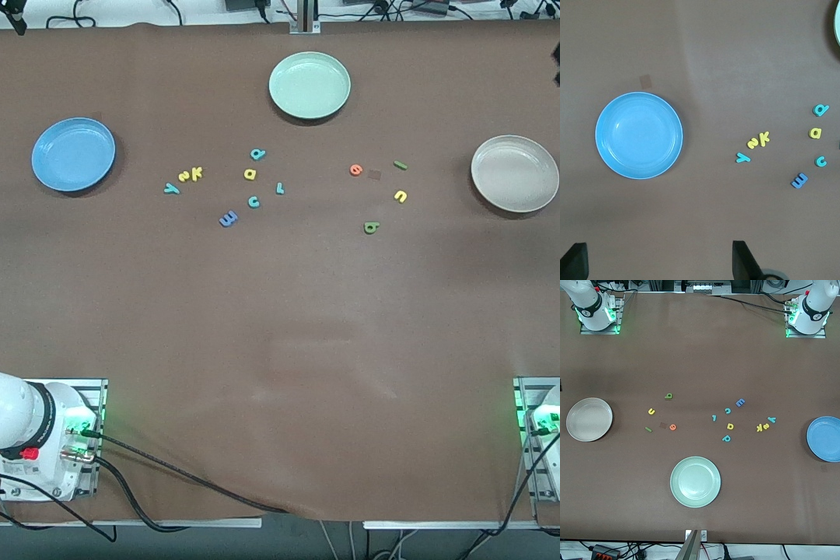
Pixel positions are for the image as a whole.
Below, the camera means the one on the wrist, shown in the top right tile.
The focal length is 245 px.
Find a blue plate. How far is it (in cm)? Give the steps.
Position in the image: (638, 135)
Edges: (608, 104), (670, 166)
Span in the image = sqrt((670 - 608)**2 + (166 - 104)**2) = 88 px
True span ~ 19.8 cm
Depth = focal length * true span / span in the image = 245 * 19.8 / 88 = 55.1 cm
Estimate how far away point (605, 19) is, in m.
0.537
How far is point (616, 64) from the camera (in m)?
0.552
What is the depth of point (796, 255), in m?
0.630
